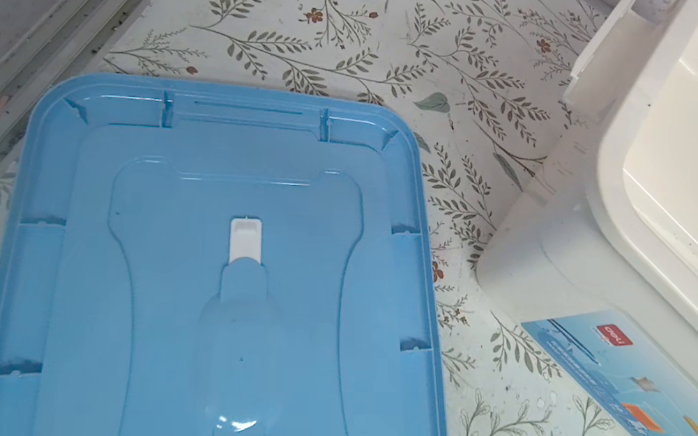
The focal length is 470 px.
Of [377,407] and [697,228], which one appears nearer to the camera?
[377,407]

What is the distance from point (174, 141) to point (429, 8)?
244 mm

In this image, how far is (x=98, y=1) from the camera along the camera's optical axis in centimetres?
38.2

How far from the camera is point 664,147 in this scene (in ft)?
1.186

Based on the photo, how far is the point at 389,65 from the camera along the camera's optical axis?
0.384 m

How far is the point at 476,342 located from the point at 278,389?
0.455ft

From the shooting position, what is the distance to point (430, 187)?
359mm

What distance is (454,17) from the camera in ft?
1.367

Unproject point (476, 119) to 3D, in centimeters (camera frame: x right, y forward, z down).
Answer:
(10.9, 38.8, -7.9)

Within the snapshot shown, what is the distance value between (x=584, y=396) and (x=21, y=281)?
36.7 cm

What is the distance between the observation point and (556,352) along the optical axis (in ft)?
1.024

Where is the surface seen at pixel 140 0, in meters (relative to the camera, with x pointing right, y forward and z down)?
(-0.150, 0.361, -0.150)

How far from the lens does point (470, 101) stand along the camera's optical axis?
392mm

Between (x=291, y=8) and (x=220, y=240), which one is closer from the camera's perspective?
(x=220, y=240)

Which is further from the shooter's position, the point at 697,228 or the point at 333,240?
the point at 697,228

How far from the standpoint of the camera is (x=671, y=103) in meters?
0.335

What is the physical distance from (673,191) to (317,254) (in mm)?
315
